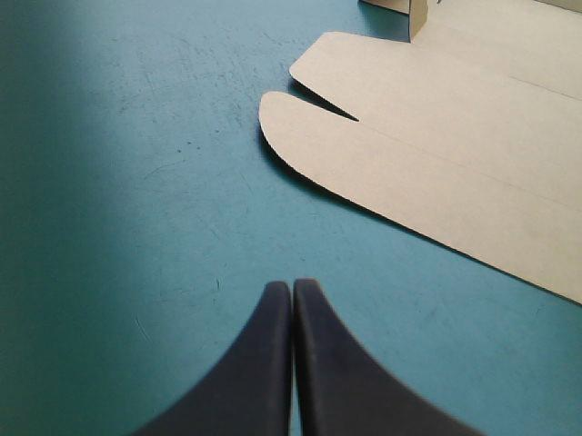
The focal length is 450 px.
Q: Could you estimate how far point x=509, y=269 is from the camera? Don't use digits.
A: thirty-four centimetres
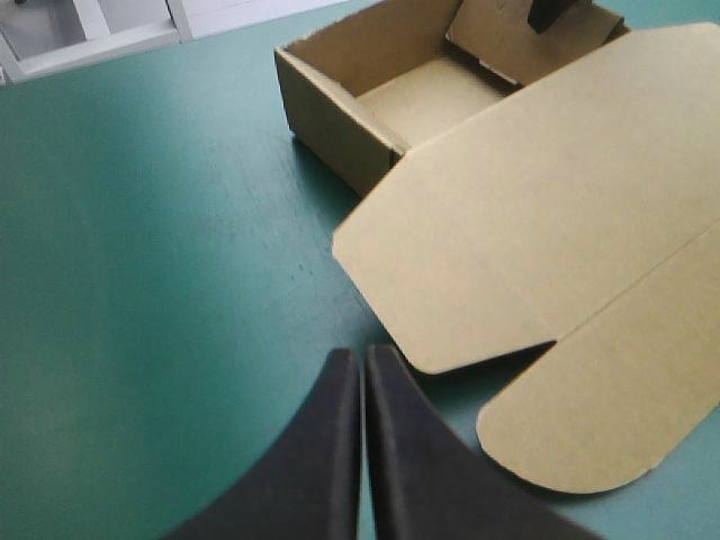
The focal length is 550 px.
Q: Could you estimate how far point x=149, y=183 is from the camera? Don't use digits.
A: fifty-seven centimetres
